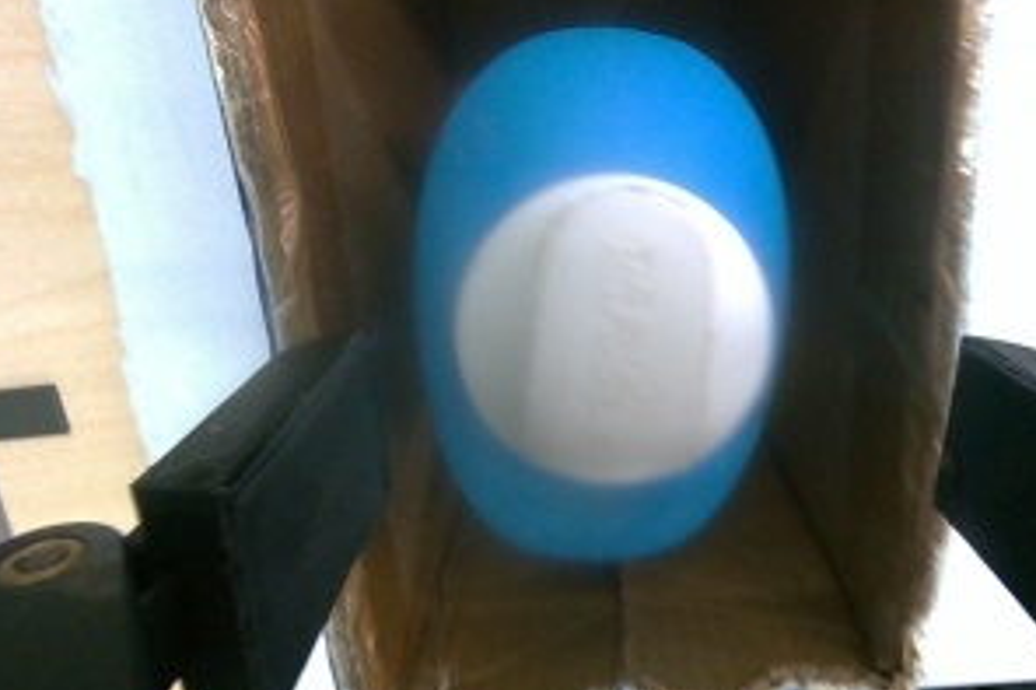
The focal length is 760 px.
Prompt: What is the depth value of the white cap seen at (x=617, y=302)? I need it in m.
Response: 0.105m

Prompt: Measure the width of the white cap seen at (x=617, y=302) from the image. I need it in m.
Response: 0.045m

